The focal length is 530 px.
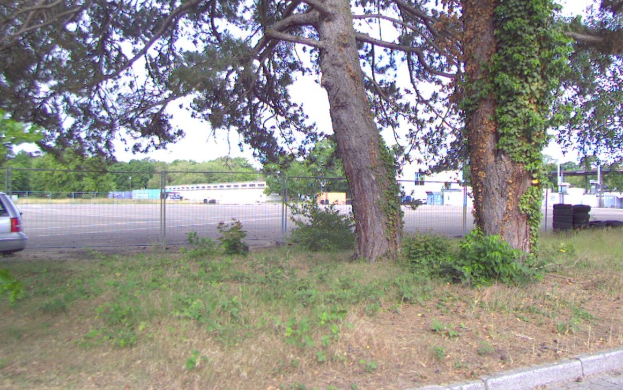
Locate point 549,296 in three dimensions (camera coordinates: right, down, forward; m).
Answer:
(2.91, 1.19, 6.47)

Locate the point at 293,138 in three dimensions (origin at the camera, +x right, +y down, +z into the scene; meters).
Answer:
(-0.55, -1.64, 15.88)

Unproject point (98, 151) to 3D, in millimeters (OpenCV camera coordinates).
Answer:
(-5113, -1000, 12637)

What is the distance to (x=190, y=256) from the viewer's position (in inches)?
363

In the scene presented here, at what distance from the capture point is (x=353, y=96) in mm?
9159

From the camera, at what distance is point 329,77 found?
366 inches

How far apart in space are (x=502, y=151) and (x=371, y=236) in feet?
8.38

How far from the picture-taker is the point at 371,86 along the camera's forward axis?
13.4m

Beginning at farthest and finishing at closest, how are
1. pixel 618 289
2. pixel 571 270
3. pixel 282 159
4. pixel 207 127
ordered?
1. pixel 282 159
2. pixel 207 127
3. pixel 571 270
4. pixel 618 289

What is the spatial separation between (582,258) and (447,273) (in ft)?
11.5

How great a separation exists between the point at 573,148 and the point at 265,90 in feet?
30.4

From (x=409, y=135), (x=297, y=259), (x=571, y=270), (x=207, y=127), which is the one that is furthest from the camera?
(x=409, y=135)

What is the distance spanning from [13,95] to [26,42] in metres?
1.54

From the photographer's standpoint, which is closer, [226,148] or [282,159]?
[226,148]

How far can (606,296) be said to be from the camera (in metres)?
6.83

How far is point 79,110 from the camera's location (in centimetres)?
1381

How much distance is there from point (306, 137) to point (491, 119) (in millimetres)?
8271

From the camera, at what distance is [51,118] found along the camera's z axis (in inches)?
467

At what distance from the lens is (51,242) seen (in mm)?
14520

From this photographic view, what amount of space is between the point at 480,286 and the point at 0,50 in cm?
737

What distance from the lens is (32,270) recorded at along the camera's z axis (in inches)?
297

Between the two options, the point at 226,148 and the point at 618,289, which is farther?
the point at 226,148

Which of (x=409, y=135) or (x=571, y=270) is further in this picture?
(x=409, y=135)
